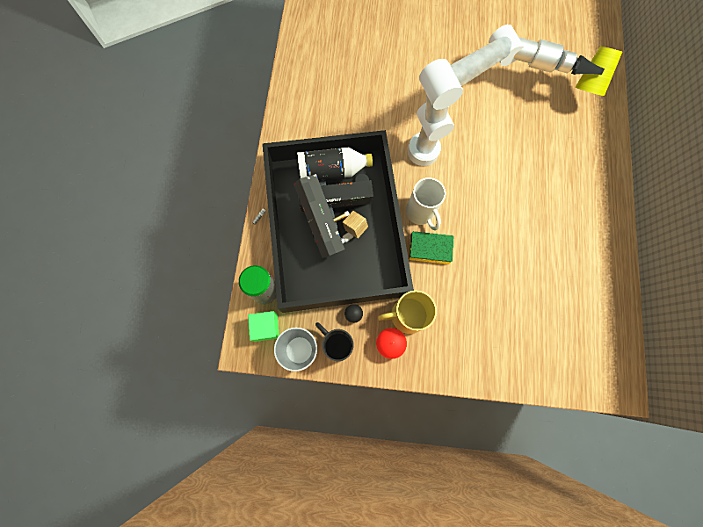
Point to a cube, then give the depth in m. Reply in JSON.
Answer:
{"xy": [263, 326], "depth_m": 0.880}

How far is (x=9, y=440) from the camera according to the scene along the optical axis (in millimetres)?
1472

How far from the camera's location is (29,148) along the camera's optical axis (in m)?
1.753

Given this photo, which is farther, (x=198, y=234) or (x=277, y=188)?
(x=198, y=234)

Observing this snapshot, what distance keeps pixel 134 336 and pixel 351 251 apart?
3.537 ft

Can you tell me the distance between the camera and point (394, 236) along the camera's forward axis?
977 millimetres

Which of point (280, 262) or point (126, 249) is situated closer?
point (280, 262)

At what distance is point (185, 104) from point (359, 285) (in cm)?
138.9

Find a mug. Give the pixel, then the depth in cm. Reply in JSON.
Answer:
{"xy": [337, 343], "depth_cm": 92.6}

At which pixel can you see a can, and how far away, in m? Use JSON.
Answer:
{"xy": [257, 285], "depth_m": 0.836}

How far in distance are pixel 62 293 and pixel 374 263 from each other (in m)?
1.364

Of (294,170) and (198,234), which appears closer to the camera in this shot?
(294,170)

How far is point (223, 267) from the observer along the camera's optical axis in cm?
164.6

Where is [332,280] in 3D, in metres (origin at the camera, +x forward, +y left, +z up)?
(0.963, 0.045, -0.041)

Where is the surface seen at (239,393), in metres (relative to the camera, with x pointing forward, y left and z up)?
(1.530, 0.425, -0.492)

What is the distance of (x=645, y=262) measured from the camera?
0.972 m

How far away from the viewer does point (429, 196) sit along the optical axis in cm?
99.3

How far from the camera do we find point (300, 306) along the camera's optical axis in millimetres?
880

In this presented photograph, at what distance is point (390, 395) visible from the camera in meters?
1.541

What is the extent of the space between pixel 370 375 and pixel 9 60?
2218 millimetres
